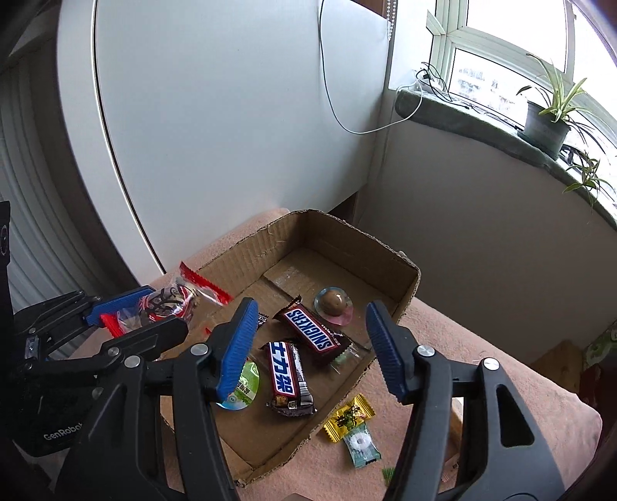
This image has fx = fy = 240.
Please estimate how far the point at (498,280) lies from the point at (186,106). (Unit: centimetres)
83.7 centimetres.
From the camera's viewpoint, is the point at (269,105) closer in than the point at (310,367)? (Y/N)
N.
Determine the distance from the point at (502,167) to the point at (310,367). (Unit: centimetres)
60.1 centimetres.
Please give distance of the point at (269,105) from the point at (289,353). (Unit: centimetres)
32.1 centimetres.
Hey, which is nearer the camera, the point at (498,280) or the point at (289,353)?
The point at (289,353).
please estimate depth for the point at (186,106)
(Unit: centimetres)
20.8 centimetres.
